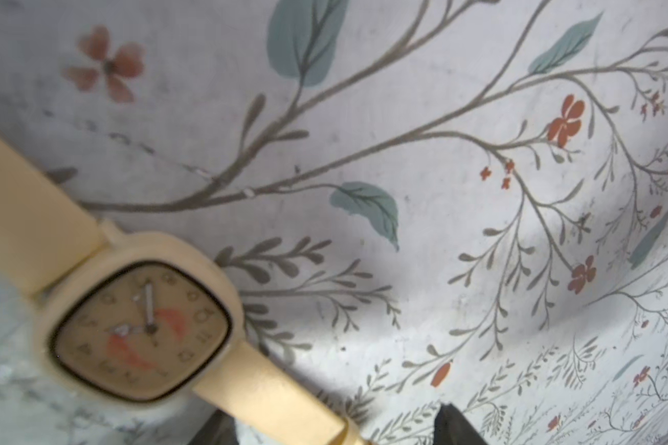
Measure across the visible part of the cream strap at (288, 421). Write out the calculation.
True size ≈ 1.6 cm
Edges: (275, 439), (310, 393)
Size in pixels = √((310 − 275)² + (439 − 393)²) = 58 px
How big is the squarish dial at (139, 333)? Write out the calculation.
True size ≈ 2.7 cm
Edges: (95, 287), (185, 381)
Size in pixels = √((185 − 95)² + (381 − 287)²) = 130 px
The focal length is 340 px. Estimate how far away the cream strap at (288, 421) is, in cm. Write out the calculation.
Distance = focal length × true size / size in pixels = 340 × 1.6 / 58 = 9.4 cm
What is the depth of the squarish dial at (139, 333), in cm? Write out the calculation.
Distance = focal length × true size / size in pixels = 340 × 2.7 / 130 = 7.1 cm
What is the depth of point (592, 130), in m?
0.112
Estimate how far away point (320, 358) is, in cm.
9.9
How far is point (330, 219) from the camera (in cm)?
8.2
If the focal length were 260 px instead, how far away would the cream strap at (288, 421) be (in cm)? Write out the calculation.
Distance = focal length × true size / size in pixels = 260 × 1.6 / 58 = 7.2 cm
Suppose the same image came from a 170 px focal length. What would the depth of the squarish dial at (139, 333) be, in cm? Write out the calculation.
Distance = focal length × true size / size in pixels = 170 × 2.7 / 130 = 3.5 cm
